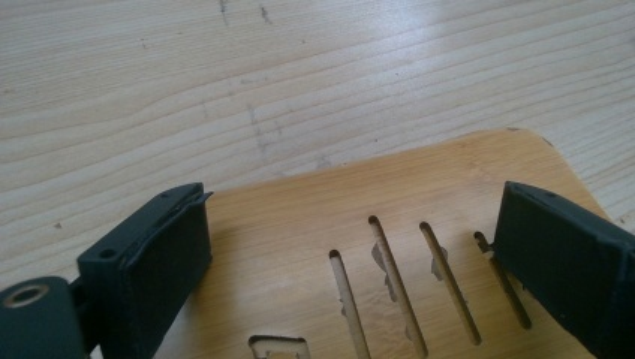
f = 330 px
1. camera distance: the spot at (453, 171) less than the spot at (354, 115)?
Yes
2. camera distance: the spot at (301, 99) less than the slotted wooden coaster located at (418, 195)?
No
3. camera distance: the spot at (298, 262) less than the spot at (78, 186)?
Yes
